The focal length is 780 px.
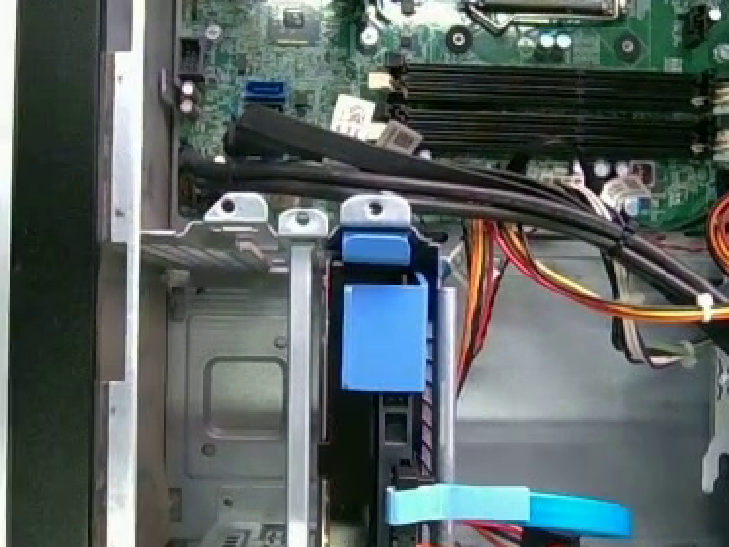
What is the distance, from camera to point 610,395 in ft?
1.155

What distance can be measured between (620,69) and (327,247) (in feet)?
0.679

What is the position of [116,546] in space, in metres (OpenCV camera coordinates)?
(-0.057, 0.063, 0.175)

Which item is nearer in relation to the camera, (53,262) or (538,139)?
(53,262)

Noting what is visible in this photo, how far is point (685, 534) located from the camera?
0.349 meters

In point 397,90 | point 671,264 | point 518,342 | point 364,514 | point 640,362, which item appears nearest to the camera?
point 364,514

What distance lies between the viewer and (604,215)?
11.01 inches

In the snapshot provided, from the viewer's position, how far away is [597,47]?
0.344 m

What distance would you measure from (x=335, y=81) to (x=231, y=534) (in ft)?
0.648

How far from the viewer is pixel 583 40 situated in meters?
0.344

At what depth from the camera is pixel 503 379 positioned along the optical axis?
34.9 centimetres

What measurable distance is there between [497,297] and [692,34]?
14.3 centimetres

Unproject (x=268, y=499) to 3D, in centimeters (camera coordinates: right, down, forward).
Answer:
(-4.2, 10.0, 33.7)

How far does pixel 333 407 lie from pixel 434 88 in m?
0.181

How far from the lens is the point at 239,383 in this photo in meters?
0.341

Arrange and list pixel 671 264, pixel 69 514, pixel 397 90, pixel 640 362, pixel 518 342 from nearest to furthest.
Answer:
pixel 69 514
pixel 671 264
pixel 640 362
pixel 397 90
pixel 518 342

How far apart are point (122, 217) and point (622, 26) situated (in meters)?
0.257

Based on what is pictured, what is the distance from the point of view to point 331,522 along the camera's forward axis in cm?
19.2

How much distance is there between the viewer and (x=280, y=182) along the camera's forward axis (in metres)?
0.275

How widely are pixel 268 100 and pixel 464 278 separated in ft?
0.386

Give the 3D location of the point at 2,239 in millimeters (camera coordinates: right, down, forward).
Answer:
(-161, -15, 344)

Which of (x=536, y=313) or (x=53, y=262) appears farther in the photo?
(x=536, y=313)

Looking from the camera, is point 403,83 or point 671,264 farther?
point 403,83
